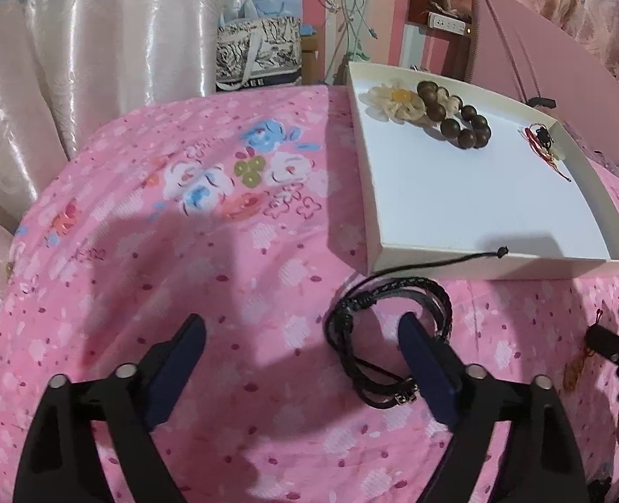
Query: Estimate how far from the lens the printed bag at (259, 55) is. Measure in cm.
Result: Roughly 47.5 centimeters.
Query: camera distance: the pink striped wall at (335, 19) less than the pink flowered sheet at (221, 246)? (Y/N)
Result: N
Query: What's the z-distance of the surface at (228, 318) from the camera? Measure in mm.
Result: Its depth is about 130 millimeters.
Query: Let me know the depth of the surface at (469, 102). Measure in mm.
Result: Roughly 252 millimeters.
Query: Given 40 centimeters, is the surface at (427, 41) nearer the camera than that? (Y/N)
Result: N
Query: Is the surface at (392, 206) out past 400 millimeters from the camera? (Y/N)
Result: N
